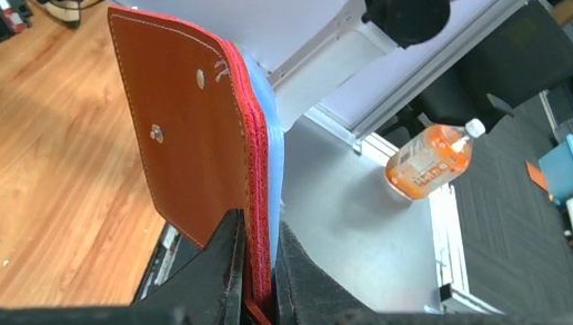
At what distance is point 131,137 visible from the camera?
66.3 cm

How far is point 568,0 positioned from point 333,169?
234.50 inches

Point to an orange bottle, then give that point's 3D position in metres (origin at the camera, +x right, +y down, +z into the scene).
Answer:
(426, 161), at (0.263, -0.001, 0.914)

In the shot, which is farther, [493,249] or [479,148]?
[479,148]

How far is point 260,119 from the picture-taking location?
0.10 meters

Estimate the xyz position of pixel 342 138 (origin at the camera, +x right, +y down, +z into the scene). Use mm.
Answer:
(112, -48, 979)

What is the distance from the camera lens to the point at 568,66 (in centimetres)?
231.7

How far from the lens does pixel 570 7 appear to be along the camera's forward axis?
18.041 ft

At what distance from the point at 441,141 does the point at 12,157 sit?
69.9 cm

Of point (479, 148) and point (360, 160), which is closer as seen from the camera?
point (360, 160)

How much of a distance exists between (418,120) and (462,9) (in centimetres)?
183.9

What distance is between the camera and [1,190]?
1.690ft

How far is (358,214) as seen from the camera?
87.1 cm

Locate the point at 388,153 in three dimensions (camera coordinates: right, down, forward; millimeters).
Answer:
(217, -20, 1045)

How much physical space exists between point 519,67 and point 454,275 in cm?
189.0

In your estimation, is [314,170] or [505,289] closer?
[314,170]

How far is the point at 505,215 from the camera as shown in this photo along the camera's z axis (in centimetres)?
317.6

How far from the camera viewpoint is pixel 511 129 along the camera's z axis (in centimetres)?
415.7
